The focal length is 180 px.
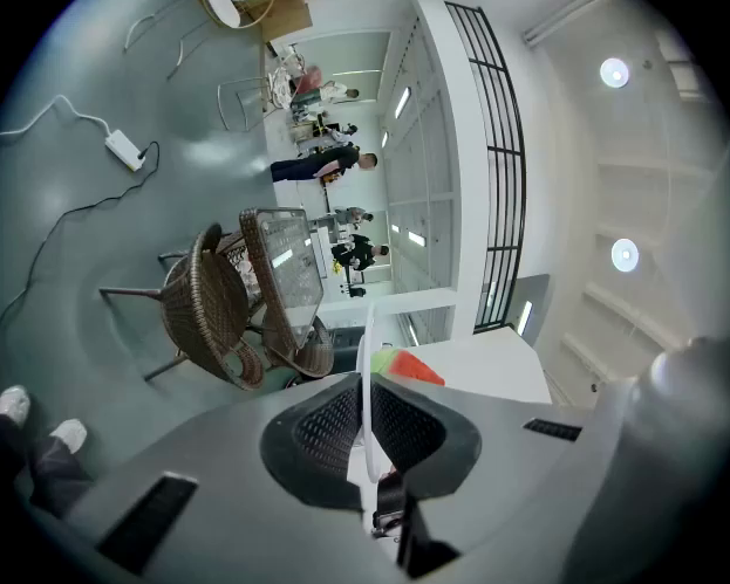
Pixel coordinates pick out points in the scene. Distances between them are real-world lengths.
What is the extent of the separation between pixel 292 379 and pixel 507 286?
353.0 centimetres

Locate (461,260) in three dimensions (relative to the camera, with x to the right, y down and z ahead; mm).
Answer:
(1311, -428, 2223)

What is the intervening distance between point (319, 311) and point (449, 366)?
81.35 inches

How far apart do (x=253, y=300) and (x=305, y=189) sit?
3.92 meters

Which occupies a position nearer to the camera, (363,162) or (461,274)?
(363,162)

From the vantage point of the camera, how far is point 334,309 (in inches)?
97.17

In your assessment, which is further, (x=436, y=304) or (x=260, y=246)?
(x=436, y=304)

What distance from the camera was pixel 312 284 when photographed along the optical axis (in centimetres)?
105.6

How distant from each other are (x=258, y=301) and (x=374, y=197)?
19.672ft

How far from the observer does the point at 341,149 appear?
1.79 m

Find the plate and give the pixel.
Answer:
[365,342]

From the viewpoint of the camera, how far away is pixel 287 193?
9.121 ft

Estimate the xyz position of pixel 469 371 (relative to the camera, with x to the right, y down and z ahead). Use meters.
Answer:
(1.502, 1.155, 2.225)

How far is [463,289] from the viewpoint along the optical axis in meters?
2.42

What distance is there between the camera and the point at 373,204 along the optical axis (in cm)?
585.7

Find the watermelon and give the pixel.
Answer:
[407, 368]

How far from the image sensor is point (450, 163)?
85.80 inches

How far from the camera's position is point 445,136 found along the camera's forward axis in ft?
6.62

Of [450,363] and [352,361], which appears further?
[450,363]
